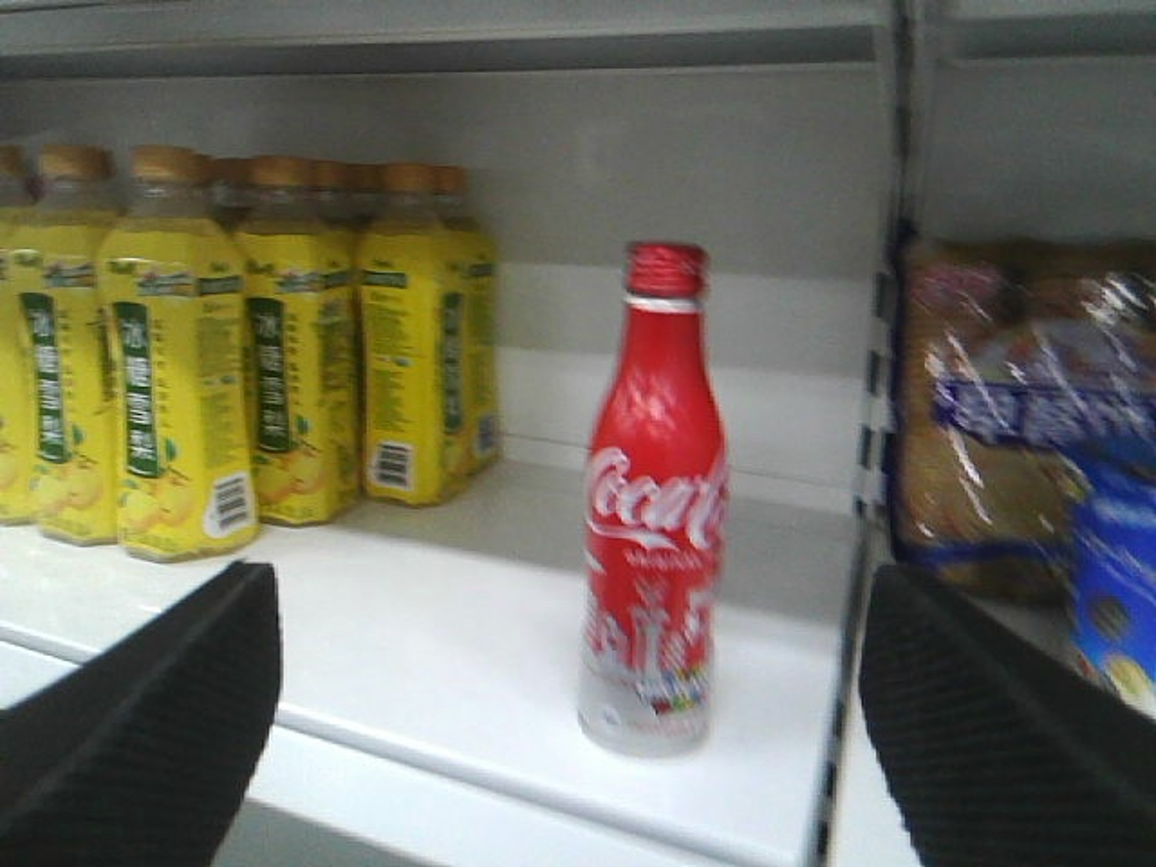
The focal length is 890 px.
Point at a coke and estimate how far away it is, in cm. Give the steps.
Location: (656, 468)
Edge pixels: (647, 754), (664, 243)
Size in the image = √((664 - 647)² + (754 - 243)²) = 511 px
Actual size ≈ 18.4 cm
Distance from the camera = focal length × actual size / size in the image = 890 × 18.4 / 511 = 32.0 cm
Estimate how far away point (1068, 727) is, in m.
0.079
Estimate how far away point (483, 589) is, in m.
0.455
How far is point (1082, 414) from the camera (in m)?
0.445
